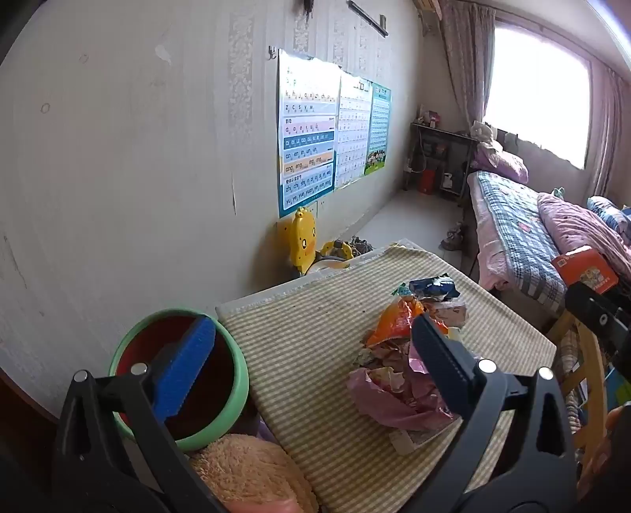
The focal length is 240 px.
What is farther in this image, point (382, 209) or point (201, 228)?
point (382, 209)

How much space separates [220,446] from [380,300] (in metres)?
0.383

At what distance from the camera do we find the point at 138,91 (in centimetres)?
30.4

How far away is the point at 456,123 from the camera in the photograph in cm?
212.8

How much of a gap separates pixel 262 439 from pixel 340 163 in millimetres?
1117

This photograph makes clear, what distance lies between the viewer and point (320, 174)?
100.5cm

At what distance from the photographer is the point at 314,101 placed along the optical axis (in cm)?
78.1

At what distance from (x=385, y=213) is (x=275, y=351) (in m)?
1.749

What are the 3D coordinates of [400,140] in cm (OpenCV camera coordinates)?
(76.0, -95.1, 190.7)

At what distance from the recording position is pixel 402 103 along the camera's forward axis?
1.680 metres

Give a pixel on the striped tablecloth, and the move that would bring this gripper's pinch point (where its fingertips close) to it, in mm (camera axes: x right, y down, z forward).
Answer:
(315,327), offset (3, 103, 276)

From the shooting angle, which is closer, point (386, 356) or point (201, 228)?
point (386, 356)

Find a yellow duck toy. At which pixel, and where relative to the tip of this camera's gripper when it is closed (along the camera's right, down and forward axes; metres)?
(301, 240), offset (-0.044, -0.062, 0.746)

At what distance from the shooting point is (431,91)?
6.871 feet

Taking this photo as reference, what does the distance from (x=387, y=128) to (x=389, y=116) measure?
0.097 metres

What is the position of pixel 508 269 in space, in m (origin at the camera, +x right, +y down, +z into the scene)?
(0.527, 0.058, 0.502)

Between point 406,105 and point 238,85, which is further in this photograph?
point 406,105

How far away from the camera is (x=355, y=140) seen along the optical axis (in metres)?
1.176

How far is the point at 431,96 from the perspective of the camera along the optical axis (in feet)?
6.991
